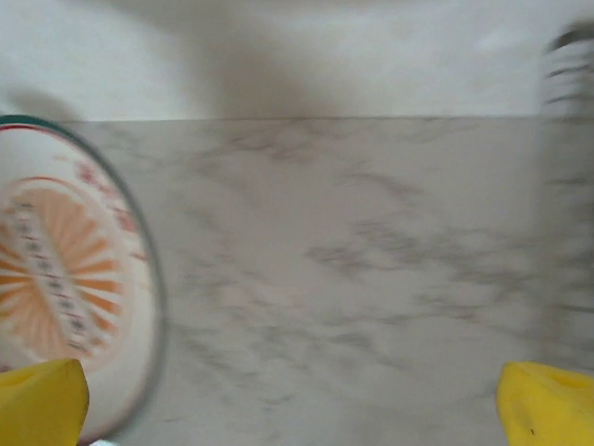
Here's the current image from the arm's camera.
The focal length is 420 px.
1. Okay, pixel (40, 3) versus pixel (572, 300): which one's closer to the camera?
Pixel (572, 300).
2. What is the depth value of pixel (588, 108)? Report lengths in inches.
~14.7 inches.
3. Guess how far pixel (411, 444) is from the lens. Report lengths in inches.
~13.1 inches.
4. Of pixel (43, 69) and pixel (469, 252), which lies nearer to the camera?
Pixel (469, 252).
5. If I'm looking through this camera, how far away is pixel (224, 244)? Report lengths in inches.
~18.3 inches.
